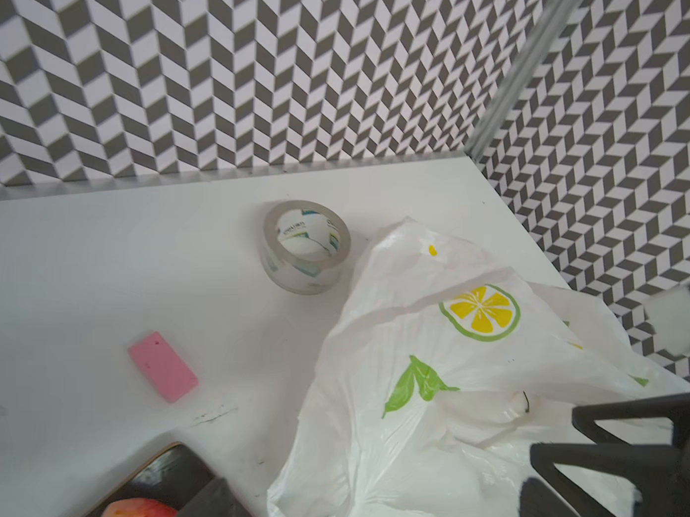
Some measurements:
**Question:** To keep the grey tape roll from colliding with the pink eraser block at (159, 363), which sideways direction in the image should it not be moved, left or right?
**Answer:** left

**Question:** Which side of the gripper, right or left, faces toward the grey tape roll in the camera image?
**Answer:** left

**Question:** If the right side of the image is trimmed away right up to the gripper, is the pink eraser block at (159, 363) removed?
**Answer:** no

